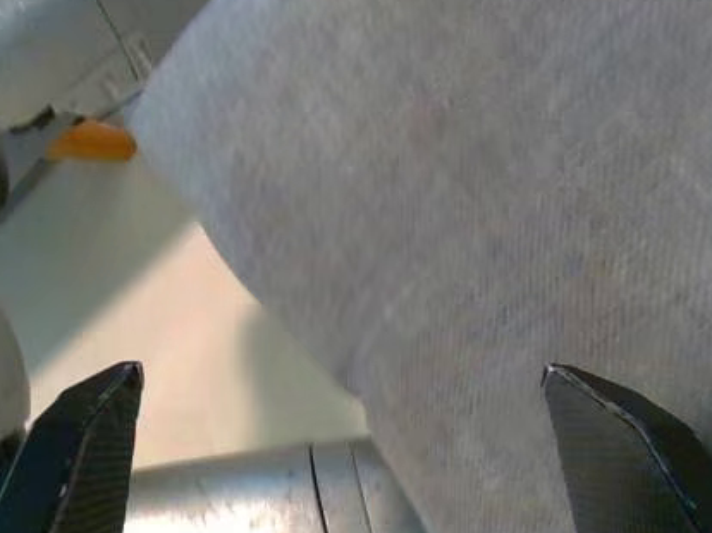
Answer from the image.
[request] Please identify which of the point at 570,459 and the point at 284,473 is nearest the camera. Answer in a sentence.
[reply] Depth-wise, of the point at 570,459 and the point at 284,473, the nearer is the point at 570,459.
[request] The point at 59,418 vs the point at 143,59: is the first one nearer the camera? Reply YES or NO.
[reply] YES
[request] What's the length of the vector from the point at 570,459 to the point at 59,418? Use centimetres. Answer in a sentence.
[reply] A straight line from the point at 570,459 to the point at 59,418 would be 7.2 cm long.
[request] Judging by depth only, is the point at 564,322 nearer to the viewer than the point at 632,406? Reply YES or NO.
[reply] NO
[request] From the camera, how far is the point at 348,526? Use centimetres. Answer in a sentence.
[reply] The image puts the point at 348,526 at a depth of 16.5 cm.
